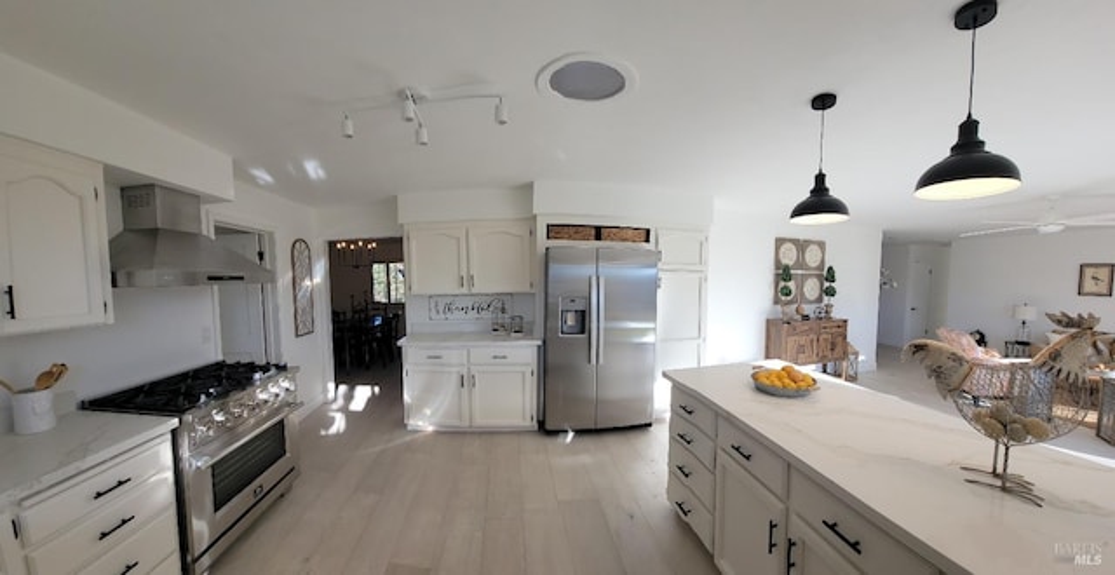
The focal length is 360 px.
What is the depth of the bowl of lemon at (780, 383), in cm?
185.8
